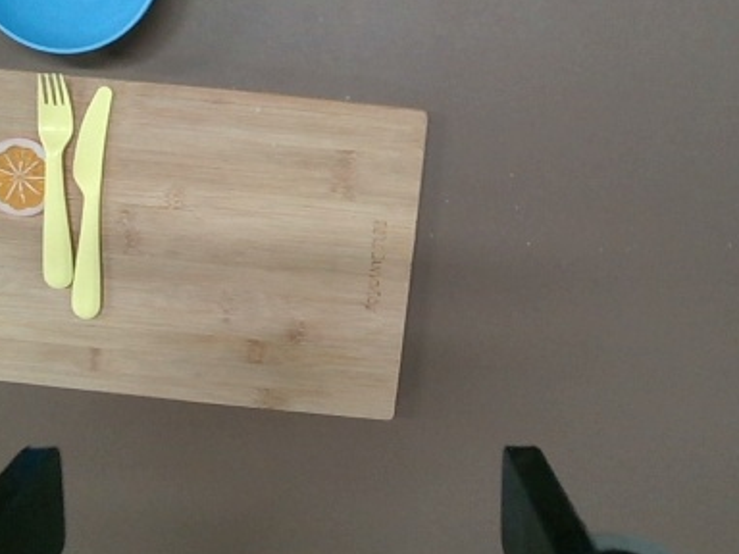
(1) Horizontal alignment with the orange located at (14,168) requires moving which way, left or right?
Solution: left
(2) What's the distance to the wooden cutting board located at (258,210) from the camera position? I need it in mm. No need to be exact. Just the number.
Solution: 552
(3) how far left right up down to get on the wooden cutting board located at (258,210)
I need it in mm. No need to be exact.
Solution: left 44; up 6
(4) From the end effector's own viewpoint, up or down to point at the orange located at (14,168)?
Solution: up
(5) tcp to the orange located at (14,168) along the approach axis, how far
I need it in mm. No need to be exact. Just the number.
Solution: 388
